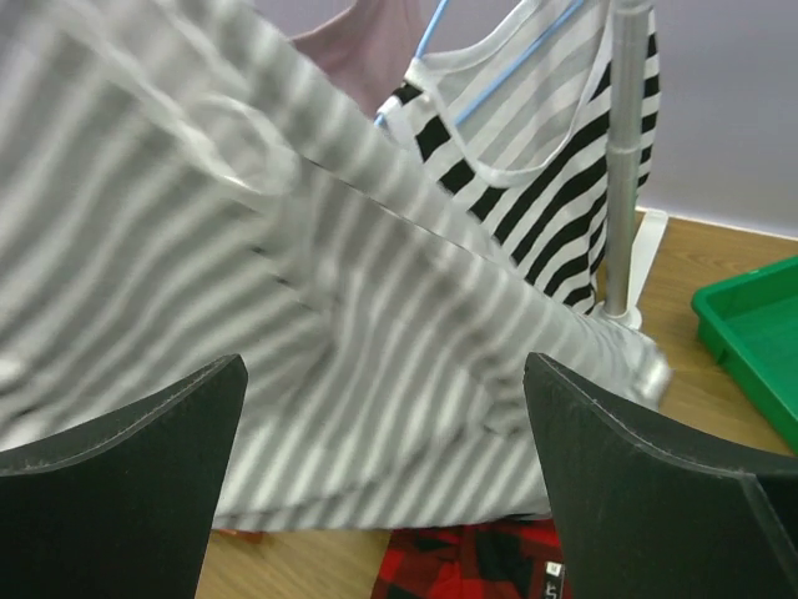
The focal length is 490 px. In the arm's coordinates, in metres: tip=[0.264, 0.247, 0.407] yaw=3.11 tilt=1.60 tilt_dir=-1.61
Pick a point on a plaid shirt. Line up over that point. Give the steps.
Plaid shirt: pixel (508, 558)
Spot straight below the gripper: below the picture
Gap right in the picture ≈ 0.010 m
Gap up in the picture ≈ 0.032 m
Picture right, in the arm's axes = (cos(yaw), sin(yaw)) = (cos(3.11), sin(3.11)) = (-1.000, 0.032)
Picture up, in the arm's axes = (-sin(yaw), cos(yaw)) = (-0.032, -1.000)
Move = gap right × picture right + gap up × picture up = 0.010 × (-1.000, 0.032) + 0.032 × (-0.032, -1.000) = (-0.011, -0.032) m
Target = tip + move = (0.264, 0.247) + (-0.011, -0.032) = (0.253, 0.215) m
Distance to move = √((-0.011)² + (-0.032)²) = 0.034 m
Already lined up (within 0.02 m)? 0.034 ≥ 0.02, so no
